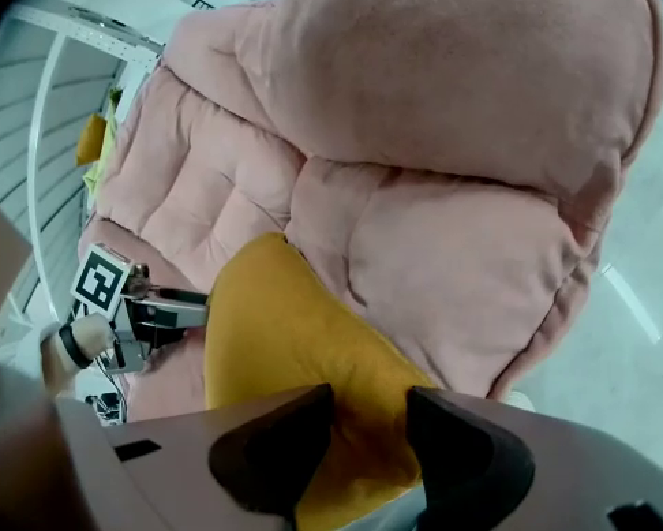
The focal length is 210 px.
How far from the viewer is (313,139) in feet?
0.667

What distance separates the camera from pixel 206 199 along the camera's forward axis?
15.95 inches

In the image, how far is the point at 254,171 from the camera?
1.191ft

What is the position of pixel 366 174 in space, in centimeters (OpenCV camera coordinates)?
(2.9, -8.3, 17.8)

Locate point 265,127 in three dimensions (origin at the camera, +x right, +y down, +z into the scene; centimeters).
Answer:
(-12.3, -24.4, 33.8)

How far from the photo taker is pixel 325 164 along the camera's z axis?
9.73 inches

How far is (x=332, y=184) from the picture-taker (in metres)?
0.229

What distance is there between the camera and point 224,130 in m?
0.355

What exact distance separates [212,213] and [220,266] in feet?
0.382

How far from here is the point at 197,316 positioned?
24.6cm

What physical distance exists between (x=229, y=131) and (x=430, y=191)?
0.408 m

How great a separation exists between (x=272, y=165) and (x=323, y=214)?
18.3cm

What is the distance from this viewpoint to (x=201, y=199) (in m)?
0.404

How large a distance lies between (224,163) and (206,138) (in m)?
0.072

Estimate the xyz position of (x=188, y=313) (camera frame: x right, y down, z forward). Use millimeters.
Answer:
(-183, 55, 239)

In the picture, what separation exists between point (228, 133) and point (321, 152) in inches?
10.28

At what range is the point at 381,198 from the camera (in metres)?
0.153
